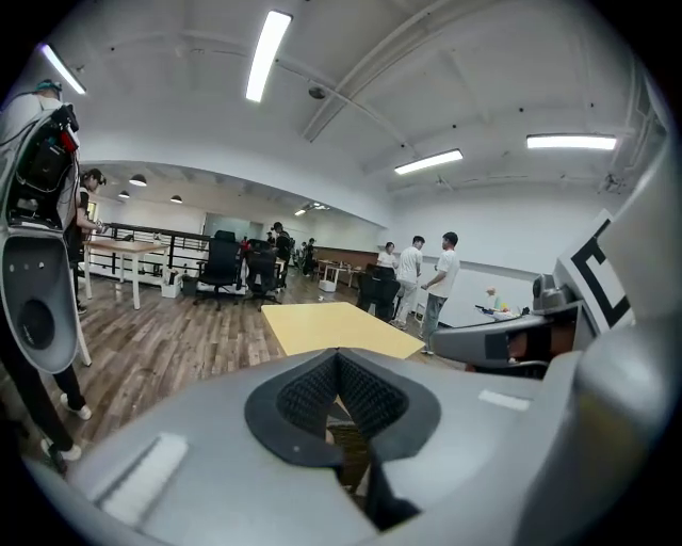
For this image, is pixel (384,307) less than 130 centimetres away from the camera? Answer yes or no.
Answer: No
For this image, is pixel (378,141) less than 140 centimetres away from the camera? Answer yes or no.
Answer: No
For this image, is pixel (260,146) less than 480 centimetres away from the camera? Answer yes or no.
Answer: Yes
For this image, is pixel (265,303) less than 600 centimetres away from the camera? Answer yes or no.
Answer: Yes
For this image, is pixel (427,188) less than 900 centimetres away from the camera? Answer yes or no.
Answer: Yes
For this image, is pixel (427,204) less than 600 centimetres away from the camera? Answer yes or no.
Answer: Yes
